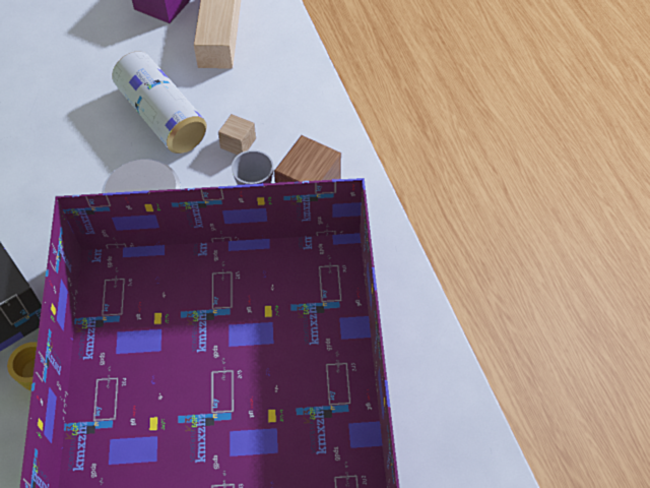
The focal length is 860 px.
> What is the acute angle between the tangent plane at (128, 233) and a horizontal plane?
90°
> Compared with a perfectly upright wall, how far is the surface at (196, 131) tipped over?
0°
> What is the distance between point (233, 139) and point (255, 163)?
4.1 cm
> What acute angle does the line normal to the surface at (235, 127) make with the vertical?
0°
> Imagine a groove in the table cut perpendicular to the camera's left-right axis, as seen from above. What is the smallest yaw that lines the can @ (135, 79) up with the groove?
36°
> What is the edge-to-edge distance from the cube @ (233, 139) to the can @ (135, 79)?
1.7 cm
